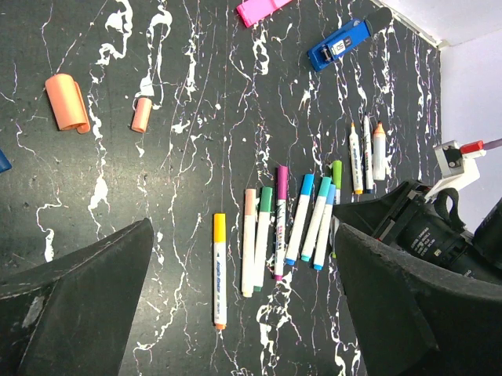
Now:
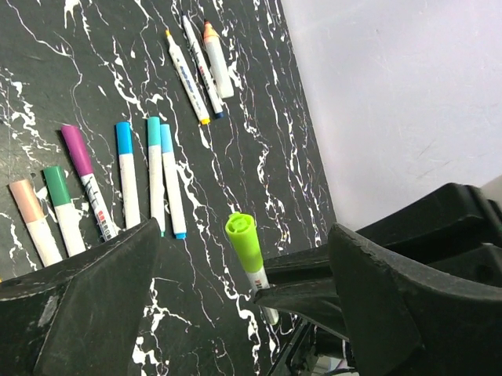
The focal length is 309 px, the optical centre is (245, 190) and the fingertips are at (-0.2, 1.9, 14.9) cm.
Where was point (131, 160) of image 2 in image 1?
[307, 200]
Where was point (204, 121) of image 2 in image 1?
[357, 191]
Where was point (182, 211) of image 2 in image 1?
[324, 251]
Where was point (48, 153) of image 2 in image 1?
[267, 179]
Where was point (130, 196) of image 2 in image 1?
[297, 224]
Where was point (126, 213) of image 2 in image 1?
[291, 234]
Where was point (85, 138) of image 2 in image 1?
[287, 177]
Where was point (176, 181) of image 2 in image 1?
[328, 227]
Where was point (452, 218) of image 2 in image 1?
out of view
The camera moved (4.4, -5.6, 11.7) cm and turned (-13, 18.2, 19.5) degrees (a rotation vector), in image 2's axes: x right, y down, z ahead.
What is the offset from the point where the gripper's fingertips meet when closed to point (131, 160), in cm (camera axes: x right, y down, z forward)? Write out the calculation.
Same point in image 1: (307, 200)
Lens distortion: small
Without the rotation = (307, 200) rotated by (13, -18.2, -19.5) degrees = (197, 125)
Disparity in x = 197 − 131 = 66 px
Pixels from centre = 197 − 245 = -48 px
Depth = (focal length × move right − pixels from centre × move ahead) ÷ disparity = (309 × 4.4 − (-48) × 11.7) ÷ 66 = (1359.6 − (-561.6)) ÷ 66 = 1921.2 ÷ 66 = 29.1 cm
Right of the camera = (x − centre x) × depth ÷ focal length = (131 − 245) × 29.1 ÷ 309 = -10.7 cm
Down from the camera = (y − centre y) × depth ÷ focal length = (160 − 190) × 29.1 ÷ 309 = -2.8 cm
From the fingertips = (right, down, depth) − fingertips = (-10.7, -2.8, 29.1) − (-0.2, 1.9, 14.9) = (-10.5, -4.7, 14.2) cm
Would the fingertips close on that exact spot? no
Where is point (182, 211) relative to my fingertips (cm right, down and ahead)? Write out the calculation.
Same point in image 1: (324, 251)
Lens distortion: small
Without the rotation = (324, 251) rotated by (13, -18.2, -19.5) degrees = (229, 168)
Disparity in x = 229 − 182 = 47 px
Pixels from centre = 229 − 245 = -16 px
Depth = (focal length × move right − pixels from centre × move ahead) ÷ disparity = (309 × 4.4 − (-16) × 11.7) ÷ 47 = (1359.6 − (-187.2)) ÷ 47 = 1546.8 ÷ 47 = 32.9 cm
Right of the camera = (x − centre x) × depth ÷ focal length = (182 − 245) × 32.9 ÷ 309 = -6.7 cm
Down from the camera = (y − centre y) × depth ÷ focal length = (211 − 190) × 32.9 ÷ 309 = 2.2 cm
From the fingertips = (right, down, depth) − fingertips = (-6.7, 2.2, 32.9) − (-0.2, 1.9, 14.9) = (-6.5, 0.3, 18.0) cm
Would the fingertips close on that exact spot? no
